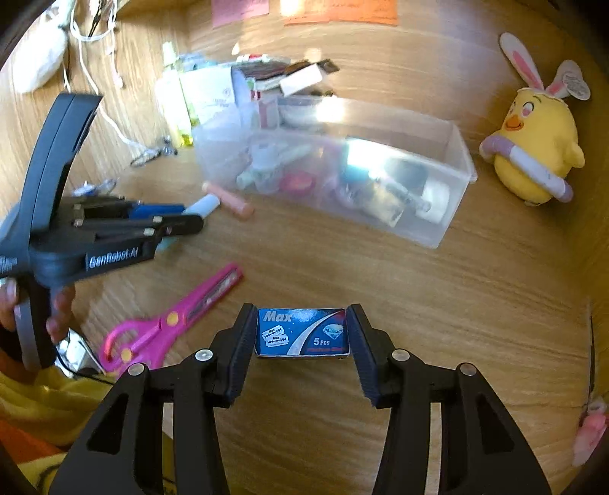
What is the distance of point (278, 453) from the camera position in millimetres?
87

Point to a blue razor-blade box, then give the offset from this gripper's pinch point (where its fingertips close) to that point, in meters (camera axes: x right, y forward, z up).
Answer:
(302, 332), offset (0.000, -0.020, -0.002)

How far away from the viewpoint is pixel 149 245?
121mm

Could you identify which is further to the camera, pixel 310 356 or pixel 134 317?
pixel 134 317

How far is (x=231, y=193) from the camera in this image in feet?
0.801

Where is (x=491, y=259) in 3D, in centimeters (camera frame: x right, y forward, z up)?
(17.3, 16.0, -0.6)

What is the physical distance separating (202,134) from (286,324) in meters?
0.198

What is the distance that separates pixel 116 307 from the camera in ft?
0.493

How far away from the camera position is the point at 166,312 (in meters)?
0.138

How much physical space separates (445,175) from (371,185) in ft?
0.186

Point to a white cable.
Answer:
(113, 123)

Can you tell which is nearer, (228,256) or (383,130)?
(228,256)

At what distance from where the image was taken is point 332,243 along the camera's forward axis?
0.608 ft

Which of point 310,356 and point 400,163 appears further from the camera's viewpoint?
point 400,163

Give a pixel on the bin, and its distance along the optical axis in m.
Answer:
(462,152), 0.145 m

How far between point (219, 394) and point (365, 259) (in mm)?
140

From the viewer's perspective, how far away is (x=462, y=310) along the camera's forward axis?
0.133 metres

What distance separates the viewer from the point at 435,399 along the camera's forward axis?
58mm

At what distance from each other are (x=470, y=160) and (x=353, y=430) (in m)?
0.194

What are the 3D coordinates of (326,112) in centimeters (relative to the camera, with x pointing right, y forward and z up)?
(3.6, 27.5, 18.8)
